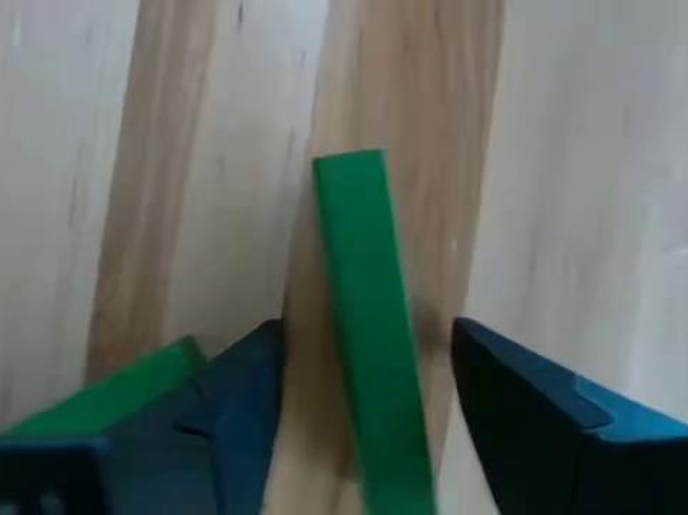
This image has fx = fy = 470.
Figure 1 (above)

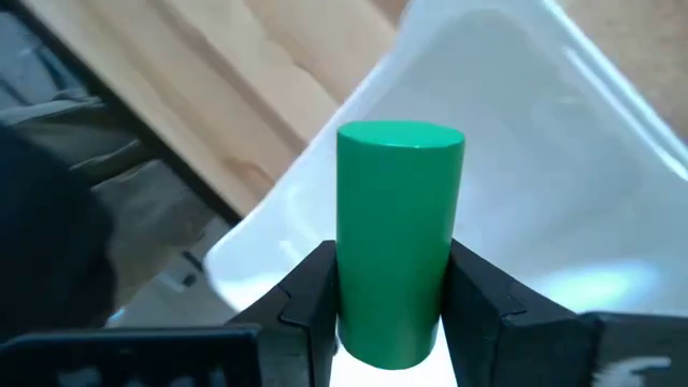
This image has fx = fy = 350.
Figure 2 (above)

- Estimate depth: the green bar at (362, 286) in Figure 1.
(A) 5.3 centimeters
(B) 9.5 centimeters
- (B)
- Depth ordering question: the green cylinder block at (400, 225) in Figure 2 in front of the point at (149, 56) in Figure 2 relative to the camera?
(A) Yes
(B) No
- (A)
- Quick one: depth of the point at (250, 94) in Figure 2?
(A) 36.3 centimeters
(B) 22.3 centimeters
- (B)
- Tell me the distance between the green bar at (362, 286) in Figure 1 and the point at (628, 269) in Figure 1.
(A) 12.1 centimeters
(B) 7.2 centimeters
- (B)
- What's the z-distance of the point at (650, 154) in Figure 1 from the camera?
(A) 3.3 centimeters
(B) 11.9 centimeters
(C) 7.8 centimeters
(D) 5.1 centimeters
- (B)
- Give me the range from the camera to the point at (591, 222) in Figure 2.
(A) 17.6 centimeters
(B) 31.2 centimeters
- (A)
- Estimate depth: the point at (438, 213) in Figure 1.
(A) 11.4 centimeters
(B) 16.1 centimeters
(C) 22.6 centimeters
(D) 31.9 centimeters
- (A)
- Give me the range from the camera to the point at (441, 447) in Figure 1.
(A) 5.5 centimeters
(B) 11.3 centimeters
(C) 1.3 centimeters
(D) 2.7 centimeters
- (B)
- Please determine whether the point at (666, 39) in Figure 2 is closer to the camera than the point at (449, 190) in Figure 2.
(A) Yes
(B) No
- (B)
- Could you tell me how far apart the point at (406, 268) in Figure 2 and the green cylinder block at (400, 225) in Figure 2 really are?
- 1.1 centimeters.
